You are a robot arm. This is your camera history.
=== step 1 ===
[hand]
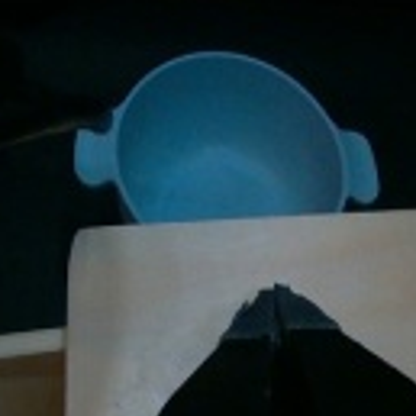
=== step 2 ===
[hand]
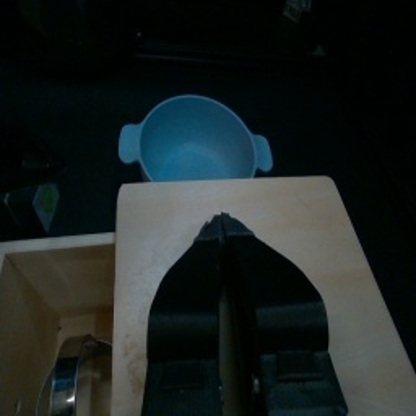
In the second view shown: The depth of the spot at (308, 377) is 66 mm.
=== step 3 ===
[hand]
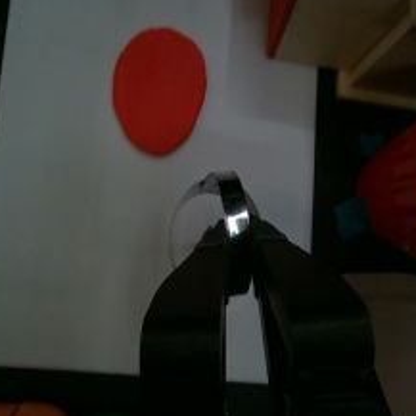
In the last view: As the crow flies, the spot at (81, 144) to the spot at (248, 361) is 189 mm.
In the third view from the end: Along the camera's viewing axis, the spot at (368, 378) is 91 mm out.
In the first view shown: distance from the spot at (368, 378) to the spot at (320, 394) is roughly 10 mm
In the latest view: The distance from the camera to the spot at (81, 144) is 246 mm.
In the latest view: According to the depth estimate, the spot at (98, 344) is 236 mm from the camera.
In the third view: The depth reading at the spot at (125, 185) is 246 mm.
